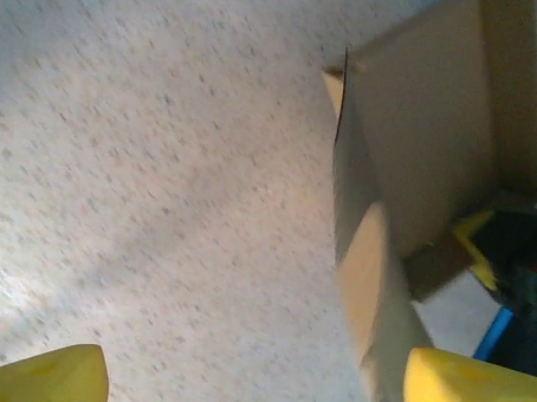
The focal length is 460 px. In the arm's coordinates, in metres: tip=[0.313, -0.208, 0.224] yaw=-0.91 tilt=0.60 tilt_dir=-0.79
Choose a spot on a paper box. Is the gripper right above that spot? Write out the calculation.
Paper box: at (435, 97)
Spot straight below the gripper: (45, 140)
Error right in the picture ≈ 0.270 m
Error up in the picture ≈ 0.003 m
Picture right, in the arm's axes = (cos(yaw), sin(yaw)) = (cos(-0.91), sin(-0.91)) = (0.614, -0.790)
Picture up, in the arm's axes = (-sin(yaw), cos(yaw)) = (0.790, 0.614)
Move = error right × picture right + error up × picture up = 0.270 × (0.614, -0.790) + 0.003 × (0.790, 0.614) = (0.168, -0.211) m
New position = tip + move = (0.313, -0.208) + (0.168, -0.211) = (0.481, -0.419) m
Distance to move = √(0.168² + (-0.211)²) = 0.270 m
Lined up (within 0.02 m)? 0.270 ≥ 0.02, so no
